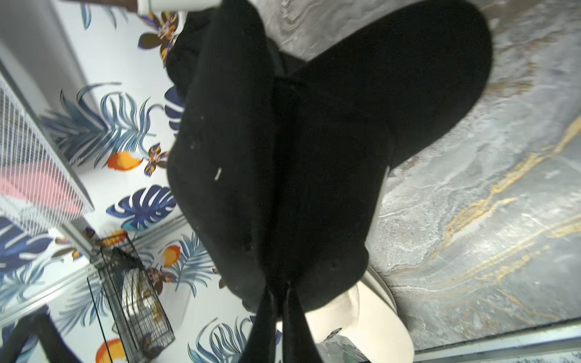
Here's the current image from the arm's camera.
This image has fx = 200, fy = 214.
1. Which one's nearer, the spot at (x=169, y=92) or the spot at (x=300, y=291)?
The spot at (x=300, y=291)
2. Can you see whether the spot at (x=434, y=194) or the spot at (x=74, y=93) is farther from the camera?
The spot at (x=74, y=93)
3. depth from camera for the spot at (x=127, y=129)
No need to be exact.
About 57 centimeters
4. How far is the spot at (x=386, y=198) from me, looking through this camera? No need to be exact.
About 26 centimeters
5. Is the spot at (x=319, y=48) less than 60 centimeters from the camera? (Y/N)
Y
